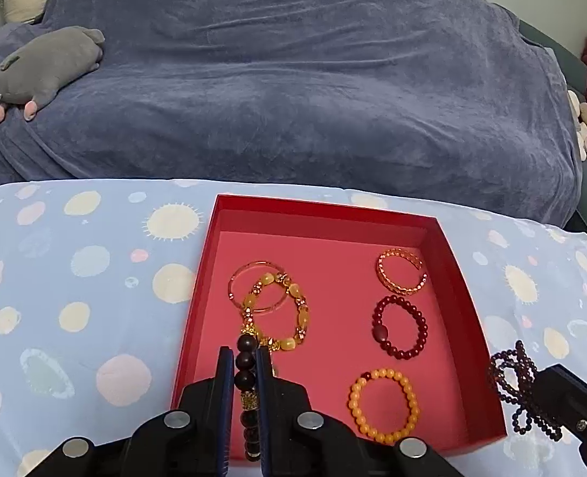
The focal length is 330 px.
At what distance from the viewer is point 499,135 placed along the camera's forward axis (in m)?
0.89

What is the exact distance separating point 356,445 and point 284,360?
202 mm

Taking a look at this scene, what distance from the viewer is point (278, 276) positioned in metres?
0.32

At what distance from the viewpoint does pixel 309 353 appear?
268 mm

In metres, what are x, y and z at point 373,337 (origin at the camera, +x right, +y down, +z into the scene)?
(0.075, 0.088, 0.287)

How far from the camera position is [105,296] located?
10.88 inches

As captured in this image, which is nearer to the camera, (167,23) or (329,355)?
(329,355)

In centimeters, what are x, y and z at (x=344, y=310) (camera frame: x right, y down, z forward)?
(4.9, 6.7, 30.4)

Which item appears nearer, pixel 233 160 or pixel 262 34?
pixel 233 160

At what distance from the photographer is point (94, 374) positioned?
219mm

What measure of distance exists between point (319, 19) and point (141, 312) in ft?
3.69

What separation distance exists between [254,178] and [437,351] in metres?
0.66

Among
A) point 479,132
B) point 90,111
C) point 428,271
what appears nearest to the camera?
point 428,271

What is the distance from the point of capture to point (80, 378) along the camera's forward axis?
0.21 m

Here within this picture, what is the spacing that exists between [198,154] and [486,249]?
0.67 metres

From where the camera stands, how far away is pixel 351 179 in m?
0.86

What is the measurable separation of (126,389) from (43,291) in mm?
150

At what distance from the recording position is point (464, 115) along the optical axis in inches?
36.56

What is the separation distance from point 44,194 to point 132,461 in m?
0.47

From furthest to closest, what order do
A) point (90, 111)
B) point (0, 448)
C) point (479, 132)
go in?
point (479, 132) > point (90, 111) > point (0, 448)

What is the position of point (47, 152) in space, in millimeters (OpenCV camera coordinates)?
(-662, -258, 708)

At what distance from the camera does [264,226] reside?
1.164 ft

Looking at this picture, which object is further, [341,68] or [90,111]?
[341,68]
